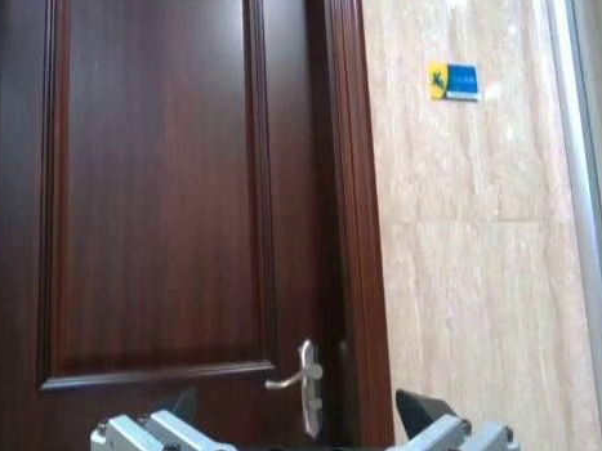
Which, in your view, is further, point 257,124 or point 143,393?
point 257,124

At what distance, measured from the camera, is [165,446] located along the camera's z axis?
0.134 metres

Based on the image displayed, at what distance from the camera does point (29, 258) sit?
740 millimetres

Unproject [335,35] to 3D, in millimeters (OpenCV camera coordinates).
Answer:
(71, -291, 880)

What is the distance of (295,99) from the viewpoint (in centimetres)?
94.0

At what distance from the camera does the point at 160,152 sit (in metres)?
0.845

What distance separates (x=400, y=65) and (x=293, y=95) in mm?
232

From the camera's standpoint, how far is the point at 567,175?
983 millimetres

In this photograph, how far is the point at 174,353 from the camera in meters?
0.781

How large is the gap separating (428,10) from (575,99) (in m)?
0.371

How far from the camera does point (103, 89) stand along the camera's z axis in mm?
835

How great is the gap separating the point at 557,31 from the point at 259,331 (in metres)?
0.872

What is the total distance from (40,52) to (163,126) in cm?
25.8

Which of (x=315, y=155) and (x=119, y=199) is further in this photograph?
(x=315, y=155)

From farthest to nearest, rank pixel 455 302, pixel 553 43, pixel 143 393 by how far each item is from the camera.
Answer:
pixel 553 43 > pixel 455 302 > pixel 143 393

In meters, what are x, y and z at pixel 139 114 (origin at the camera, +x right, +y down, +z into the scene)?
(-0.327, -0.170, 0.847)

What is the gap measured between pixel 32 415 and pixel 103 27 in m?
0.582

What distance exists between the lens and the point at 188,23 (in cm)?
90.9

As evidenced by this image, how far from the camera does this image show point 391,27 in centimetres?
92.8

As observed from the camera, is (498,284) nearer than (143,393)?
No

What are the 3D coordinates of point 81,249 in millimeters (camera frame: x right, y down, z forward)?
(-414, 33, 769)

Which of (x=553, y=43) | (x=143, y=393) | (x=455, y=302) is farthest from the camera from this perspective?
(x=553, y=43)

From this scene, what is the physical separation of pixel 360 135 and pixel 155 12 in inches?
18.74
